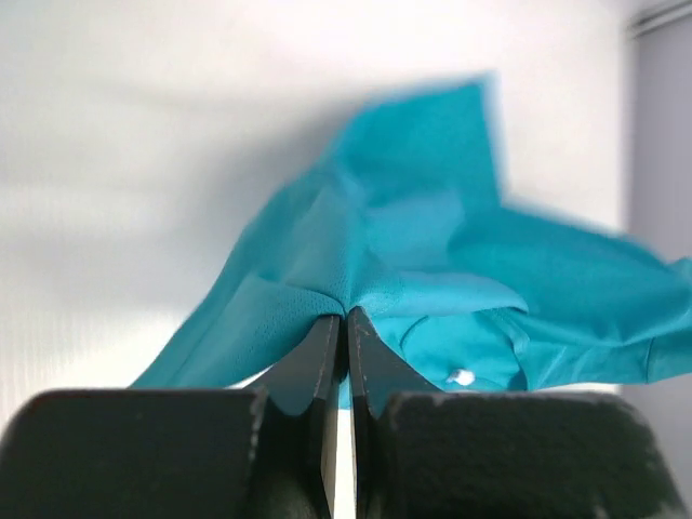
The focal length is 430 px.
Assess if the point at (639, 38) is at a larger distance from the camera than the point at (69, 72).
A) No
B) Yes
B
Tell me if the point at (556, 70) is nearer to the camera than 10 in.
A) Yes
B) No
B
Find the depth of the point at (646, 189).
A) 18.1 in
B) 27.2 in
B
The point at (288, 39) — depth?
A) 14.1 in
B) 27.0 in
A
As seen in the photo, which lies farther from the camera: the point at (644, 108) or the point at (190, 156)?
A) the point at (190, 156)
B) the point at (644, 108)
B
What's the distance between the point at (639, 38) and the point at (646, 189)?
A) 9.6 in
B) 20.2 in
A
